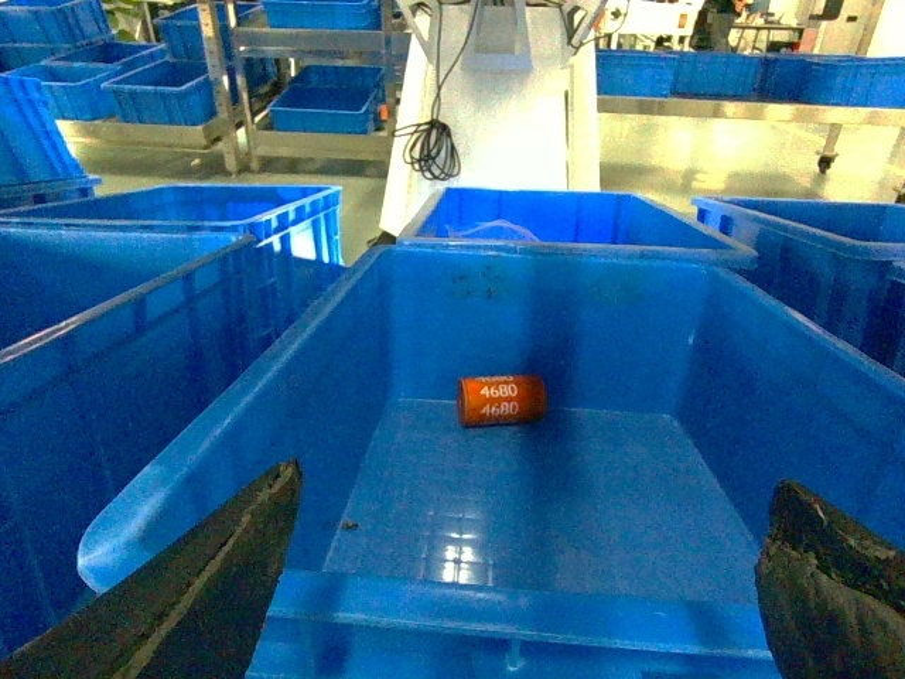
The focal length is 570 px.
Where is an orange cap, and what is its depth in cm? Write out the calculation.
Location: (501, 399)
Edges: (457, 403), (546, 397)
Span in the image = sqrt((546 - 457)^2 + (403 - 397)^2) = 89 px
Actual span ≈ 8.5 cm
Distance from the camera = focal length * actual span / span in the image = 570 * 8.5 / 89 = 54.4 cm
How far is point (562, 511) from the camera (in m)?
0.44
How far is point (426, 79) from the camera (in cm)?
124.4
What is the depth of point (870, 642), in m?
0.07
